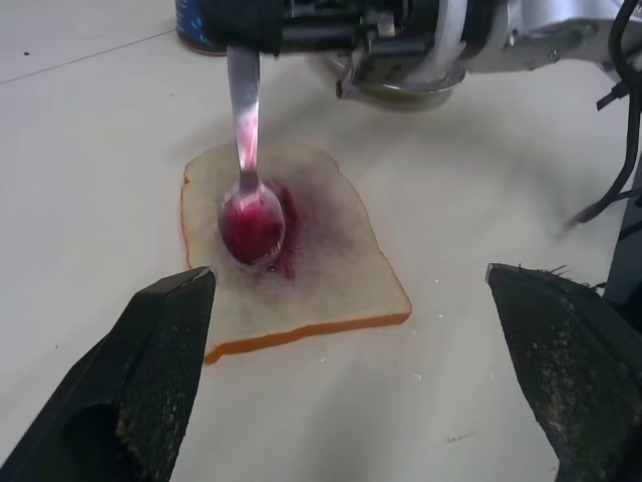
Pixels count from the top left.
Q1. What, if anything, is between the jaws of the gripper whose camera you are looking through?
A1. Nothing; its jaws are open.

Q2. Find the distance between pixel (289,415) and the camera.
A2. About 6.8 inches.

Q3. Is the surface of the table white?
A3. Yes, it's white.

Q4. Which is the far one, pixel (445,92) or pixel (356,281)?
A4. Pixel (445,92) is deeper.

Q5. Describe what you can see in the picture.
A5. Another robot arm holds a metal spoon with something red on it over a slice of bread on a white surface, with open dark gripper jaws in the foreground.

